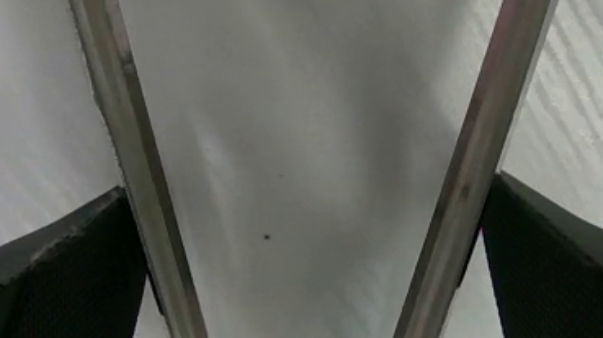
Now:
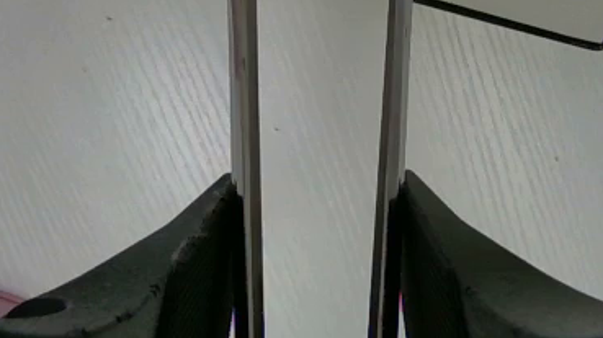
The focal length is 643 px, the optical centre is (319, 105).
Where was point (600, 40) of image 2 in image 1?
out of view
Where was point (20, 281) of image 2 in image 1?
out of view
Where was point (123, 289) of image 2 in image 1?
on the gripper
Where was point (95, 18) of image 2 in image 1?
out of view
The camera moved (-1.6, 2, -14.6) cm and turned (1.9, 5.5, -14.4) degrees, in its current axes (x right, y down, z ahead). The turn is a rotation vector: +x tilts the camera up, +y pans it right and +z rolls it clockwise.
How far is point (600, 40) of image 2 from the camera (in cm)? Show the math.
Match in image 1: out of view, so can't triangulate
Depth by eye ~ 27.6 cm
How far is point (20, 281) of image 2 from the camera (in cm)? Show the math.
Match in image 1: out of view, so can't triangulate
Depth by eye ~ 30.8 cm
